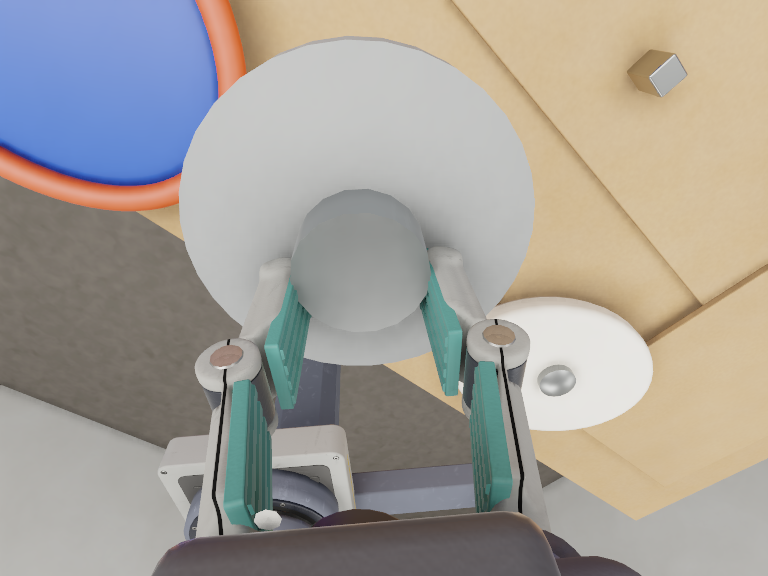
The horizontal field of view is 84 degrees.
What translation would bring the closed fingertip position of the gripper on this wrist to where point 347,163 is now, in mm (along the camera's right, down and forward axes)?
(-5, -43, -11)

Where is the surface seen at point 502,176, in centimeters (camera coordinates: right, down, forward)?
(3.7, -3.5, 13.3)

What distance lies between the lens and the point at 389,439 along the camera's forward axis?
193.3 centimetres

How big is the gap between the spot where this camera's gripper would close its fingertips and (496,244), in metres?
0.050

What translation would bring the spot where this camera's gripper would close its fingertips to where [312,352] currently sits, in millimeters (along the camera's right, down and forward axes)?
(-23, 20, 36)

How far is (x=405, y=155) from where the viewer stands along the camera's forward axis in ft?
0.410

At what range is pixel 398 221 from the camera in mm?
118

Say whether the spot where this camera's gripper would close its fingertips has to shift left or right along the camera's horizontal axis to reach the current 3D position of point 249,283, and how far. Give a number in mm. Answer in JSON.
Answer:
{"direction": "left", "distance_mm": 40}

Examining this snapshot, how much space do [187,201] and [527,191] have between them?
0.110 meters

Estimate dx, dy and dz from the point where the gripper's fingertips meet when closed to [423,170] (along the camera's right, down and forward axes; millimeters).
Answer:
(18, -41, -9)

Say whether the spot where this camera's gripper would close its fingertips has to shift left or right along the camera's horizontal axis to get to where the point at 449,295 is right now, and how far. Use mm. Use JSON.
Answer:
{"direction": "right", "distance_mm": 24}

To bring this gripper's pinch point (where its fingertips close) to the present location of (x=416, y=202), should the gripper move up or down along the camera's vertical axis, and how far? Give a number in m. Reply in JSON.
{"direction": "up", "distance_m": 0.033}

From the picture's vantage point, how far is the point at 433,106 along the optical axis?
0.120 m

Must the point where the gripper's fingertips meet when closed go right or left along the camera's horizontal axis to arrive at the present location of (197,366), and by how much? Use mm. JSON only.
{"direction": "left", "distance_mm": 37}

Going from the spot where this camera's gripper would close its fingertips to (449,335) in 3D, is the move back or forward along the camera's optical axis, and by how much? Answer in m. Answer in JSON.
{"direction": "back", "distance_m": 0.030}

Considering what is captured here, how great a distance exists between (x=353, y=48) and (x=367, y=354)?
0.108 meters

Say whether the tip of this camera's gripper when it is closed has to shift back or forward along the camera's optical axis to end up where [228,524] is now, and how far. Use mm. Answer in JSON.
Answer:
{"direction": "back", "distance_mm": 62}

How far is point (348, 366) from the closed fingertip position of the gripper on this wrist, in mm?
1558

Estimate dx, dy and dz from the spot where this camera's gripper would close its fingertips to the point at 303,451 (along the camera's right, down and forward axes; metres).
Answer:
(-0.061, 0.130, 0.216)

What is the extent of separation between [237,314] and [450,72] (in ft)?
0.362
